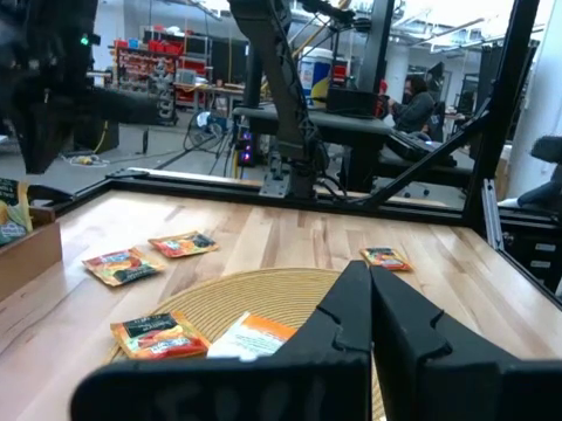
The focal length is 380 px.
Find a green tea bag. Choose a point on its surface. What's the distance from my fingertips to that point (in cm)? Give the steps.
Where the fingertips would meet: pixel (373, 280), depth ≈ 11.0 cm
Green tea bag: pixel (0, 192), depth ≈ 42.8 cm
Forward = object depth − fingertip depth = 42.8 − 11.0 = 31.8 cm
Right of the fingertips ≈ -39.6 cm
Down from the fingertips ≈ -4.4 cm
Total distance = √(forward² + right² + down²) = √(31.8² + (-39.6)² + (-4.4)²) = 51.0 cm
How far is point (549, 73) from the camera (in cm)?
358.9
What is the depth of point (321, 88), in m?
1.48
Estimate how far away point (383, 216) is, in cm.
83.4
